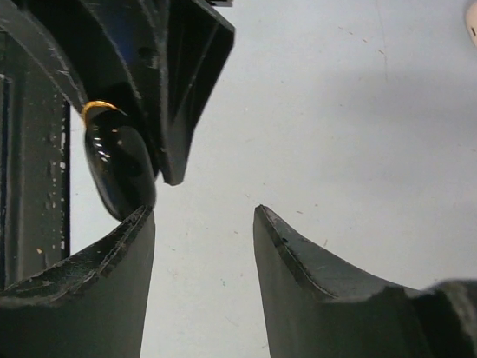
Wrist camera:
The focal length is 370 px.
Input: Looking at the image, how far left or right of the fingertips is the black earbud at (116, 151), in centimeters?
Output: Left by 3 centimeters.
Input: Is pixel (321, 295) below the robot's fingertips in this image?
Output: Yes.
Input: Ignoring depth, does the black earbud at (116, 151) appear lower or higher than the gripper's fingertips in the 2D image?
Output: Higher.
